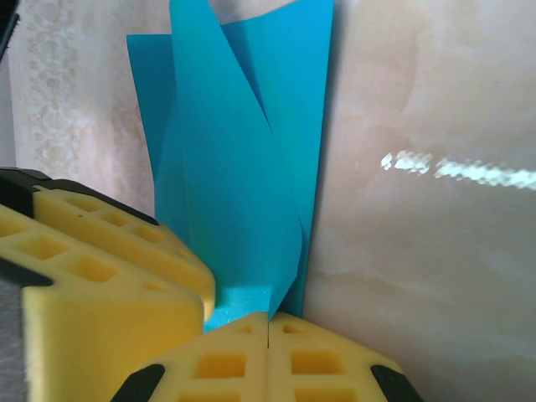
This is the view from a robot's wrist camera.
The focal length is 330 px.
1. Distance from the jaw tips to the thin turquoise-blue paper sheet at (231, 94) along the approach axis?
2.6 cm
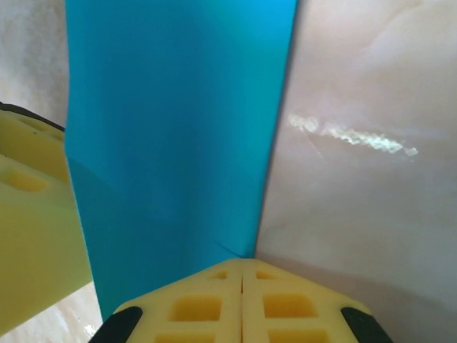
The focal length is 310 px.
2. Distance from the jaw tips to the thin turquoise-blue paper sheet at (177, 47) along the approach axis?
4.0 cm
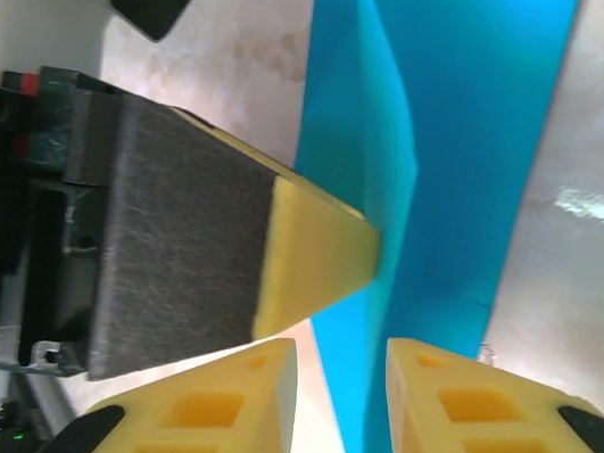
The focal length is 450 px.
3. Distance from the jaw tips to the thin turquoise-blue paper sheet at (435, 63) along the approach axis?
7.4 cm
